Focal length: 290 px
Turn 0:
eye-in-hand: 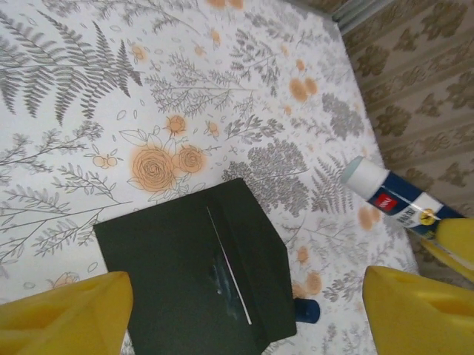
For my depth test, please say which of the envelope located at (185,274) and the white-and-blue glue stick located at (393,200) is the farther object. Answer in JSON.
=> {"answer": "envelope"}
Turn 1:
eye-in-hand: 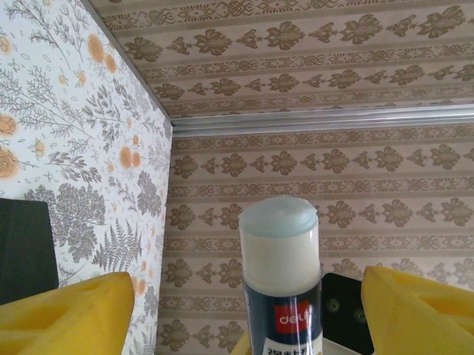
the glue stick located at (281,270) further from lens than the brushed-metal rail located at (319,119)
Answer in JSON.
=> {"answer": false}
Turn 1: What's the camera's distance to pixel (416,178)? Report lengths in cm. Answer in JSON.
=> {"answer_cm": 72.2}
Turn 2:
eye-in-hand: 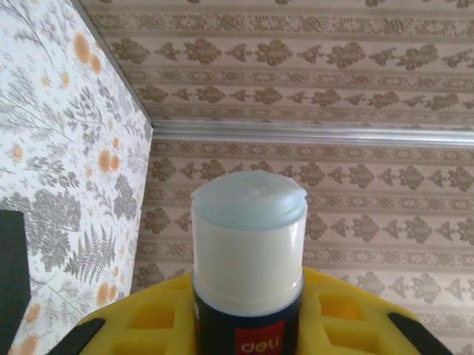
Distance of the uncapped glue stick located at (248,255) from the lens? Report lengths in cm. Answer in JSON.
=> {"answer_cm": 5.1}
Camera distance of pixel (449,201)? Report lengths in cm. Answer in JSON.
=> {"answer_cm": 76.1}
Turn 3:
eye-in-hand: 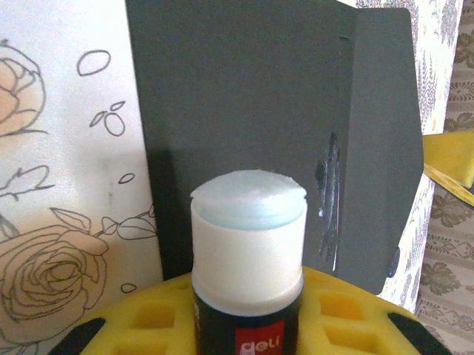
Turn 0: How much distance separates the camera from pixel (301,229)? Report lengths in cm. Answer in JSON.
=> {"answer_cm": 37.7}
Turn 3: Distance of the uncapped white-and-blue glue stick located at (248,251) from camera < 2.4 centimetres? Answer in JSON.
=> {"answer": false}
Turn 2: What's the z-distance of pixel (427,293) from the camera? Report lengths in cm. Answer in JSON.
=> {"answer_cm": 69.7}
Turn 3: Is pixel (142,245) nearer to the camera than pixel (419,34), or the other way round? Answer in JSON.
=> {"answer": "pixel (142,245)"}
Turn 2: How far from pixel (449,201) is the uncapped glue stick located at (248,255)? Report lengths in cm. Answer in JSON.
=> {"answer_cm": 90.5}
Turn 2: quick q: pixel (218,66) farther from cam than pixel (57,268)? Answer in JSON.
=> {"answer": true}
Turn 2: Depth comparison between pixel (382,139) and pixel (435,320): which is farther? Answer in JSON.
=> {"answer": "pixel (382,139)"}
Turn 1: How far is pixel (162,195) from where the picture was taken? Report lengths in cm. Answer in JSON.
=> {"answer_cm": 68.6}
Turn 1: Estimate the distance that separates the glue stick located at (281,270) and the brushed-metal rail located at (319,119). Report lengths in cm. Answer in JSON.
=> {"answer_cm": 75.5}
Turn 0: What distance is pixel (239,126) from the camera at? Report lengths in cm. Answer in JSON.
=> {"answer_cm": 35.4}
